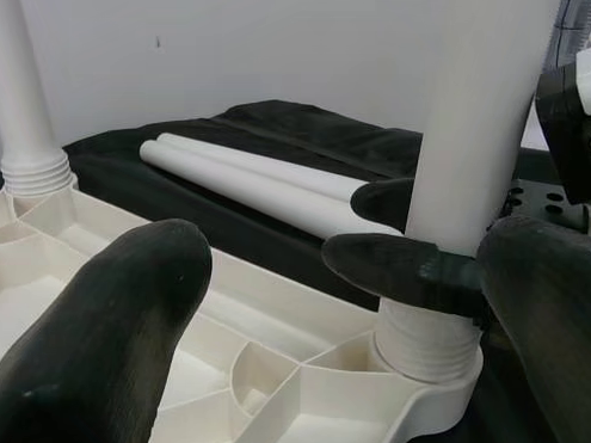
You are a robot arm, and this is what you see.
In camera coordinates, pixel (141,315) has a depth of 71 millimetres.
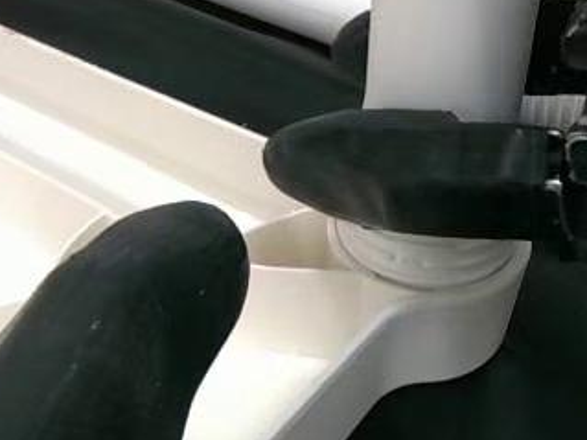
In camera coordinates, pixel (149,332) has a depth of 74 millimetres.
